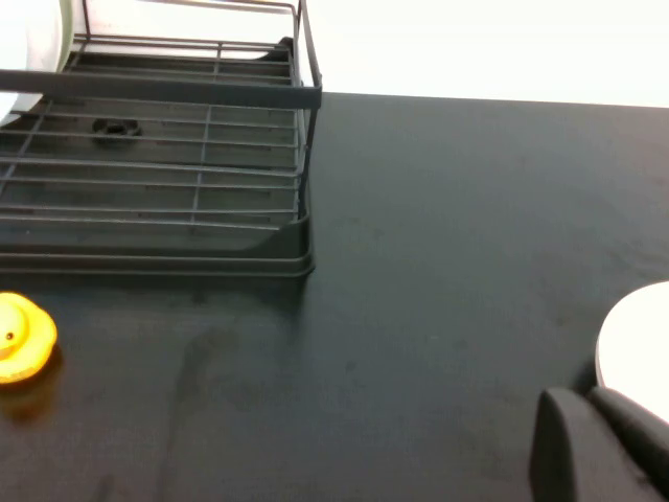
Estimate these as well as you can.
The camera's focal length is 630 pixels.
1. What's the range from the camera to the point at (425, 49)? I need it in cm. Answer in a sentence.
The point at (425, 49) is at a depth of 63.3 centimetres.
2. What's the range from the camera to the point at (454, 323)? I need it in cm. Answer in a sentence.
The point at (454, 323) is at a depth of 40.9 centimetres.
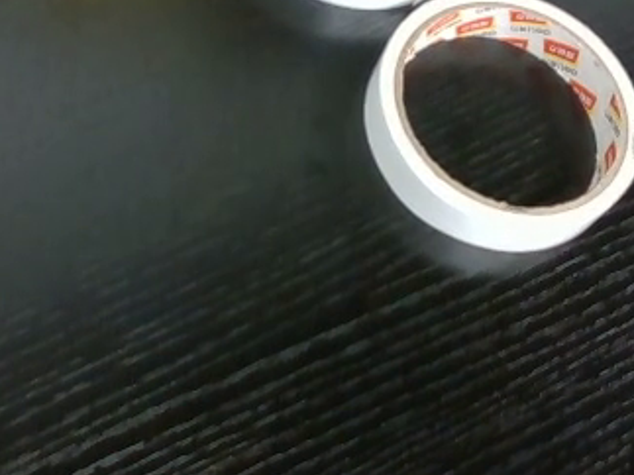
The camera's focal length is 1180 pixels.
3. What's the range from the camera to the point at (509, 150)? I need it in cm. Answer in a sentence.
The point at (509, 150) is at a depth of 41.4 centimetres.
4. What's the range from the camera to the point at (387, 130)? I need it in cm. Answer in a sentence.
The point at (387, 130) is at a depth of 38.5 centimetres.
